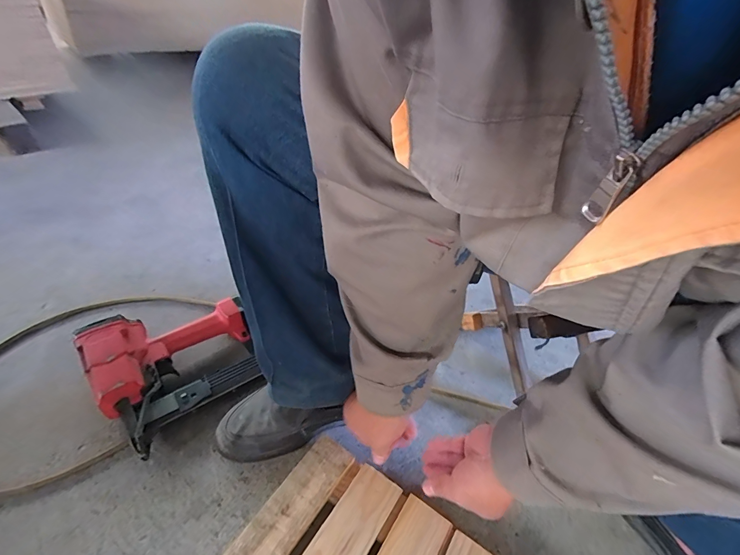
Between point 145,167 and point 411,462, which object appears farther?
point 145,167

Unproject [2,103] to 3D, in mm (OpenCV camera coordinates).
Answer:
(-1176, -555, 1140)

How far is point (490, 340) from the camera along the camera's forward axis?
2.288 feet

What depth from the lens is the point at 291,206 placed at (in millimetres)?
360

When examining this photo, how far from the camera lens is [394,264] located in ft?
1.024

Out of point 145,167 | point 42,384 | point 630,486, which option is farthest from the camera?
point 145,167

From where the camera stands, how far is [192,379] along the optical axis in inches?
22.49

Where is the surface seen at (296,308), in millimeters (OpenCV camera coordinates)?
(-93, 38, 448)

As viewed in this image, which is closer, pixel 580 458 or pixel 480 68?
pixel 480 68

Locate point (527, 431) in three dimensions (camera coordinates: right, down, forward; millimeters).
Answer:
(145, 142, 329)

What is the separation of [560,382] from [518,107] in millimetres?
226

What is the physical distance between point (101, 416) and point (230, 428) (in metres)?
0.219

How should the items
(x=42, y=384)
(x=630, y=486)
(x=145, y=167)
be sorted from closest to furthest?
(x=630, y=486)
(x=42, y=384)
(x=145, y=167)

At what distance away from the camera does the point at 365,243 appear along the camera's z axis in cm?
30.0

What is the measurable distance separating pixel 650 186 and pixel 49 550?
663 mm

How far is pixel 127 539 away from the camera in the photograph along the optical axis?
1.419 ft

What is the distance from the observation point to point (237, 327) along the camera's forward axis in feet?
2.097

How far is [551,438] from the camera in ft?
0.988

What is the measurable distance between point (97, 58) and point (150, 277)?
149.5 centimetres

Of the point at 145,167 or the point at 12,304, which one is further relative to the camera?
the point at 145,167

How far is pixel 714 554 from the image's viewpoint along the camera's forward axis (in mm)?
339

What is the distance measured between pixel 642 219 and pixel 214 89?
1.103 feet

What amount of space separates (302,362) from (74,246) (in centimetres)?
72.2
